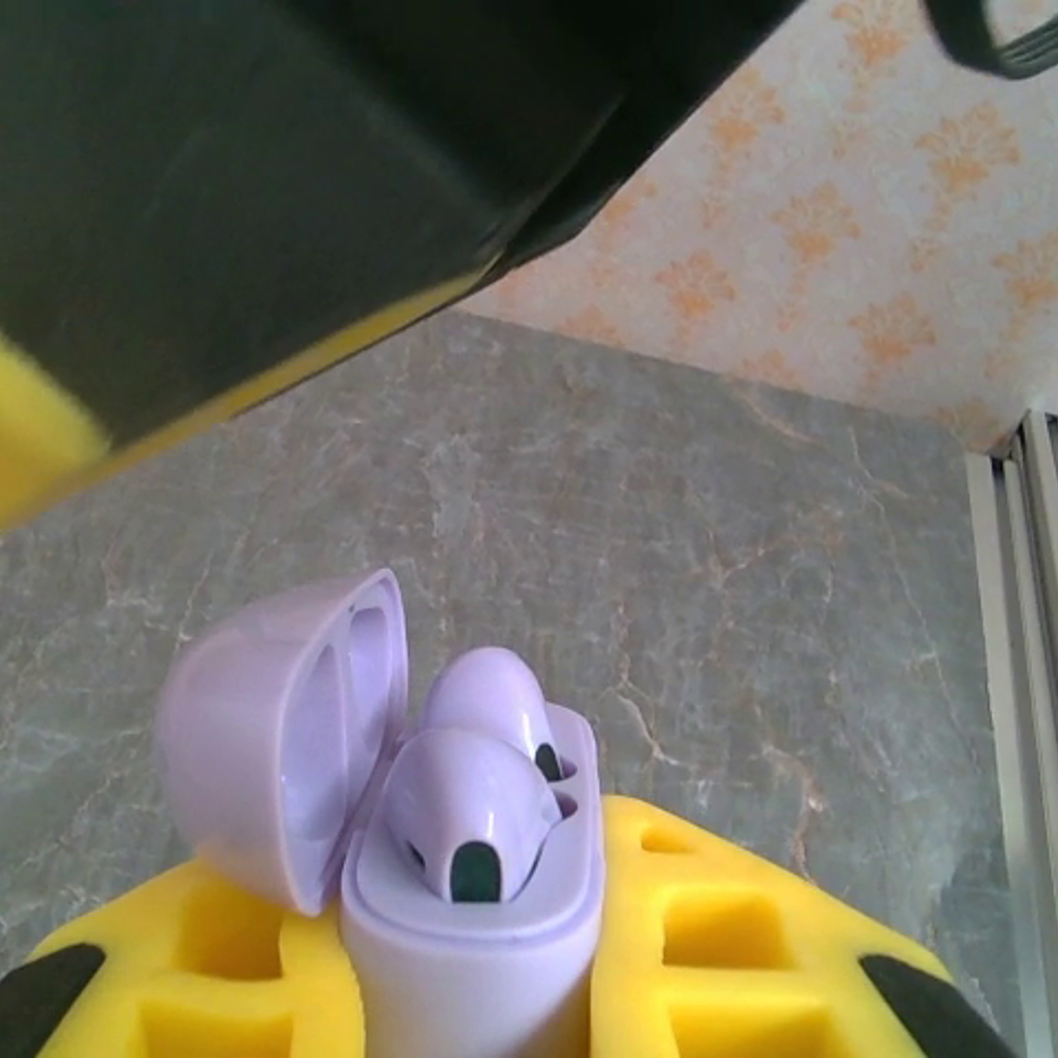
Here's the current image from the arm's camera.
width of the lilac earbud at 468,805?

0.013 m

